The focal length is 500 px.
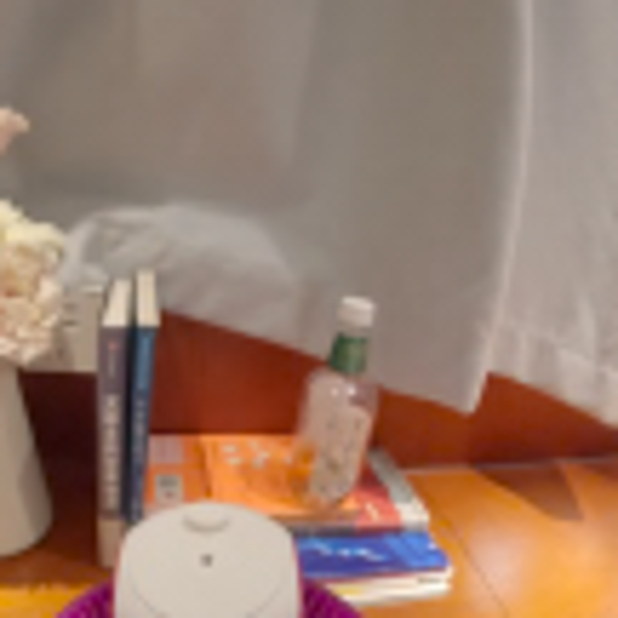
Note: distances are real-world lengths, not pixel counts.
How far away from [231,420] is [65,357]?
0.673 feet

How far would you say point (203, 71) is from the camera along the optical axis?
17.80 inches

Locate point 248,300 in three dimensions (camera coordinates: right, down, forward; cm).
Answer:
(-6.2, -1.0, 52.2)

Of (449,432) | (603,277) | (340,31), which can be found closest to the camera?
(340,31)

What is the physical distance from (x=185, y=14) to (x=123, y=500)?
0.458m

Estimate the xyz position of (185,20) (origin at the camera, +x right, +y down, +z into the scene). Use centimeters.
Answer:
(-10.2, -29.0, 42.4)

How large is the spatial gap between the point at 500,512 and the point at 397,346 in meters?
0.297

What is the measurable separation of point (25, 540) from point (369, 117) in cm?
53.2

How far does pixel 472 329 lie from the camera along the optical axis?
460 millimetres

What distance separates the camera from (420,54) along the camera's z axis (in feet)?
1.450

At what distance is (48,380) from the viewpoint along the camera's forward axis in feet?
1.591

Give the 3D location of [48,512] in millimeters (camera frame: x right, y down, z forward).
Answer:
(-250, 196, 411)

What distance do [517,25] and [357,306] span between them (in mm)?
325

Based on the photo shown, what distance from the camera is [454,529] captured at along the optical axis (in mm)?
546

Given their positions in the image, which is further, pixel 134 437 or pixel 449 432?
pixel 449 432

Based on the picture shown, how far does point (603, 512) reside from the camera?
624mm

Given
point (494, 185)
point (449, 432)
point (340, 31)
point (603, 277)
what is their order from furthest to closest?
point (449, 432) > point (603, 277) > point (340, 31) > point (494, 185)

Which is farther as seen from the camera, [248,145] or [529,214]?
[529,214]

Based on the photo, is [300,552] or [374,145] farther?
[374,145]

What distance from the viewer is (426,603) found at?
0.421 meters

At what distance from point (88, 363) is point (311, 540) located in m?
0.283

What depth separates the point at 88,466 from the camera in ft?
1.713

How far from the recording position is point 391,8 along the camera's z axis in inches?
17.49
